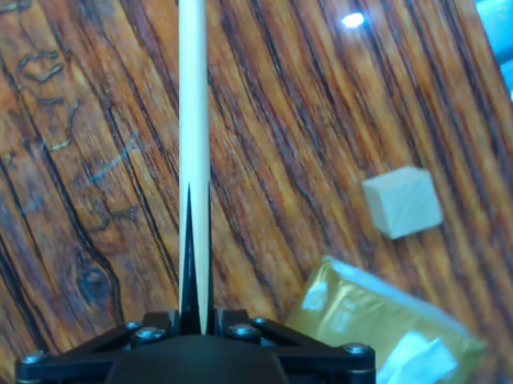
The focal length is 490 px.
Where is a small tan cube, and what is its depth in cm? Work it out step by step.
Location: (404, 202)
Opposite edges: (369, 212), (435, 191)
Size in pixels = √((435 − 369)² + (212 − 191)²) = 69 px
Real size ≈ 4.0 cm
Depth = focal length × real size ÷ size in pixels = 490 × 4.0 ÷ 69 = 28.4 cm
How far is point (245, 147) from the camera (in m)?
0.306
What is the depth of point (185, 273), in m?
0.162
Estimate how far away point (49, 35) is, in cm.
29.4
